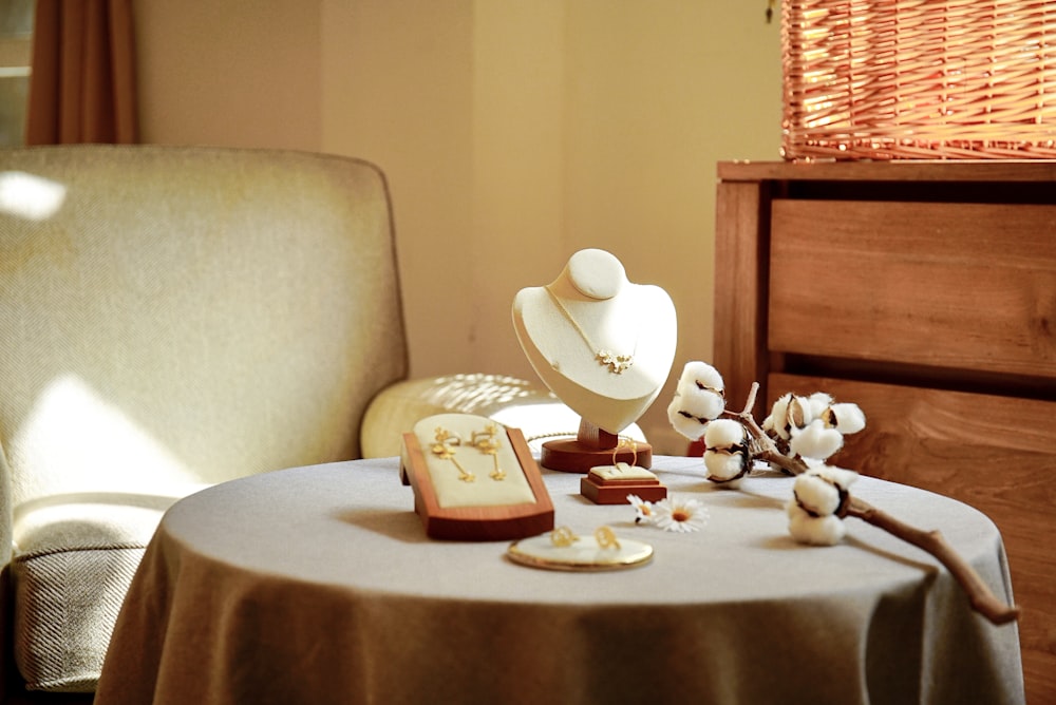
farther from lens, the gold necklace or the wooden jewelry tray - The gold necklace.
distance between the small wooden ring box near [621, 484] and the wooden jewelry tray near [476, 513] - 0.2 m.
